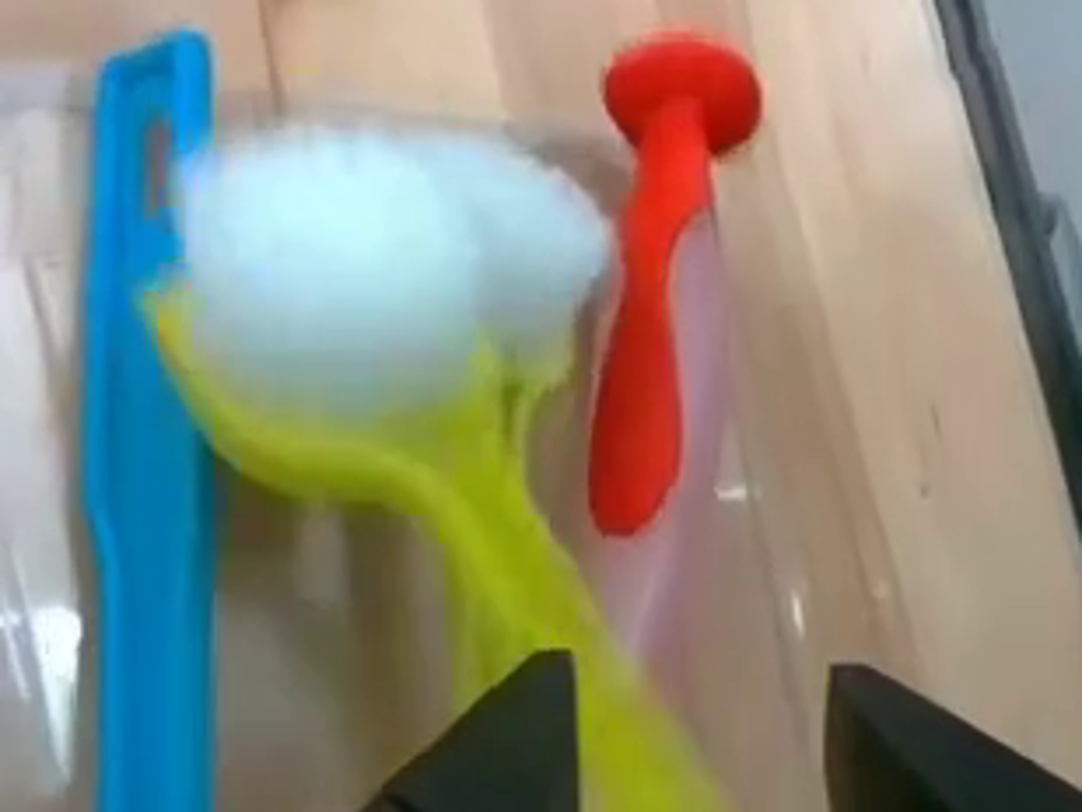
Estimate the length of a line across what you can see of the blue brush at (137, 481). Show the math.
True span: about 1.8 cm
Edge pixels: (85, 481), (211, 481)
Span in the image = 211 - 85 = 126 px
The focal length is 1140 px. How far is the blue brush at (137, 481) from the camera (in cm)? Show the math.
Distance from the camera = focal length * true span / span in the image = 1140 * 1.8 / 126 = 16.3 cm
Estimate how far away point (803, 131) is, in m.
0.262
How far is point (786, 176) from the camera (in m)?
0.255
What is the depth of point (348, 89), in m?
0.201
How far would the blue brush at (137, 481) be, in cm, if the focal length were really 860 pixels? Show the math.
Distance from the camera = focal length * true span / span in the image = 860 * 1.8 / 126 = 12.3 cm
